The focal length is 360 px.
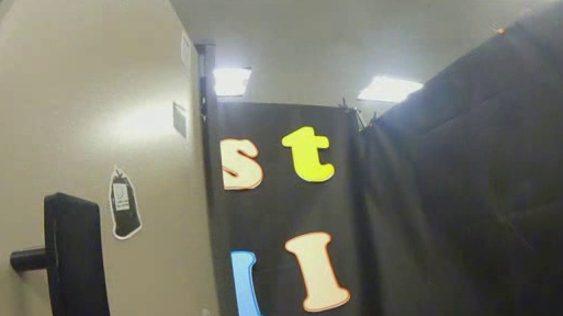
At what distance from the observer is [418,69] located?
2.901 metres

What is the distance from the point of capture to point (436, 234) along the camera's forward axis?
103.2cm

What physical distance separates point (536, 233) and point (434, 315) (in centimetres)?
46.5

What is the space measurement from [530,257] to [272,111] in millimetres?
1133

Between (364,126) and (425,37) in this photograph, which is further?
(425,37)

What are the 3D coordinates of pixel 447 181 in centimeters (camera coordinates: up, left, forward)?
(-5.8, -50.6, 102.9)

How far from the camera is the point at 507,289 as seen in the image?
0.727 metres

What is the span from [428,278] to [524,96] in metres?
0.707

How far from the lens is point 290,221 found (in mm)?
1260

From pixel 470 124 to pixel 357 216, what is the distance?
0.602 m

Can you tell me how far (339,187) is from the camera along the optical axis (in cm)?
139.7

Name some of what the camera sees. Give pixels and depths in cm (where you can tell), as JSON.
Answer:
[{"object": "cabinet door", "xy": [70, 207]}, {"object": "black cloth wall", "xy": [562, 229], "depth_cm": 61.9}]

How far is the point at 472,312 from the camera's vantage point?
80.8cm

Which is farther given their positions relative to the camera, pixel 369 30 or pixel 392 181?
pixel 369 30

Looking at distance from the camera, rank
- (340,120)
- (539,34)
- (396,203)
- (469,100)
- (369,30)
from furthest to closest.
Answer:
(369,30), (340,120), (396,203), (469,100), (539,34)

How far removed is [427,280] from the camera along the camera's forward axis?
1019mm

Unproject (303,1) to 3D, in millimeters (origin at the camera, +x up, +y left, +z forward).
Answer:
(1223, -133, 2190)

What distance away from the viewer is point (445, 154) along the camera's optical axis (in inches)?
41.61
